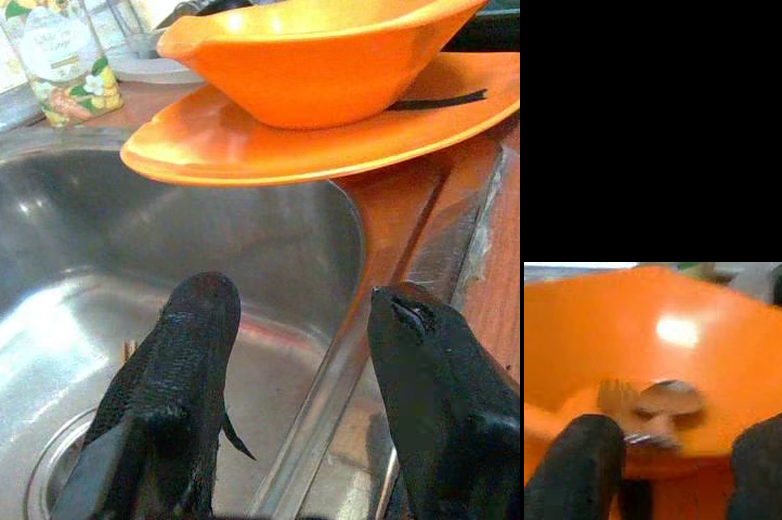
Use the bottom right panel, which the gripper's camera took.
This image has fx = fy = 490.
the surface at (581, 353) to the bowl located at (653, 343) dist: 5 cm.
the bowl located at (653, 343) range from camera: 31 cm.
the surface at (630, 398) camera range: 28 cm.
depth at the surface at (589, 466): 8 cm.
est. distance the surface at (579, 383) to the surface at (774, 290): 18 cm.
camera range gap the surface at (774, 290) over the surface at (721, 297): 7 cm.
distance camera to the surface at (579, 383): 29 cm.
